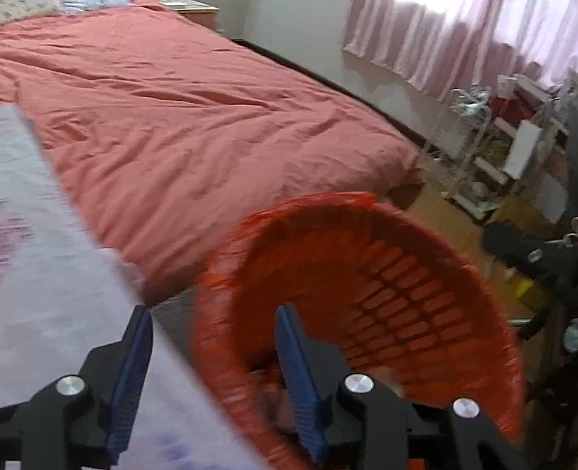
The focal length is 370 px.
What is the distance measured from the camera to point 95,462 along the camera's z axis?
58mm

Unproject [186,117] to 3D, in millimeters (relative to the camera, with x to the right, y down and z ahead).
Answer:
(-254, -302, 889)

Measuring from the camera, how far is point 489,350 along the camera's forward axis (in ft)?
0.96

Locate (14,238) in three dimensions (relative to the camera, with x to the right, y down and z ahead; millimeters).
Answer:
(-181, 3, 198)

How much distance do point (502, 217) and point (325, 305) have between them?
1.62m

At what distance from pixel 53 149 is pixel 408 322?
2.396 feet

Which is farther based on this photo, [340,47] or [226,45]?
[340,47]

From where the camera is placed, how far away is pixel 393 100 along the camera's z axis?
2.37 metres

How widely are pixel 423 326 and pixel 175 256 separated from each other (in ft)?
1.28

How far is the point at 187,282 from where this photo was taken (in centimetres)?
58.8

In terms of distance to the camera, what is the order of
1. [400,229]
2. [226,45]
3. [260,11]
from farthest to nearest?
[260,11] > [226,45] > [400,229]

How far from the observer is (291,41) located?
8.639ft

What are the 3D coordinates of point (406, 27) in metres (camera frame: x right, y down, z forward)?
(0.804, -1.283, 2.006)

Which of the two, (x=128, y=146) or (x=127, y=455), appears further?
(x=128, y=146)

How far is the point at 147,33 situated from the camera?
133.0 centimetres

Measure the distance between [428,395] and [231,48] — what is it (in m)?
1.45

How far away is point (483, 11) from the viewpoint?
161.2 cm

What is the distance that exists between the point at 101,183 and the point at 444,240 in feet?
1.92

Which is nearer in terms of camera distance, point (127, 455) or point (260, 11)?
point (127, 455)

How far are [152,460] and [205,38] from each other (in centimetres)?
162.1

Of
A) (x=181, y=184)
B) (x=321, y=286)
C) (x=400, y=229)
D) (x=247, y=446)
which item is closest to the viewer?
(x=247, y=446)

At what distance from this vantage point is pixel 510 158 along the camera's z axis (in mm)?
1542

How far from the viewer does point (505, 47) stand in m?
1.64
